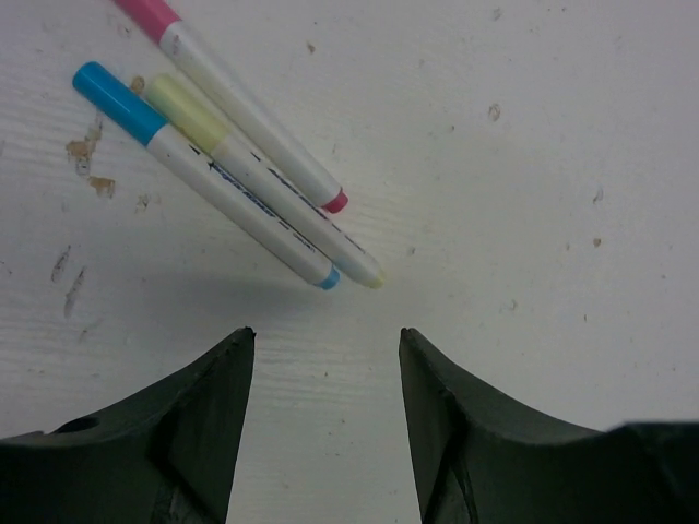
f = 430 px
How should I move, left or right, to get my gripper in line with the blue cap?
Left.
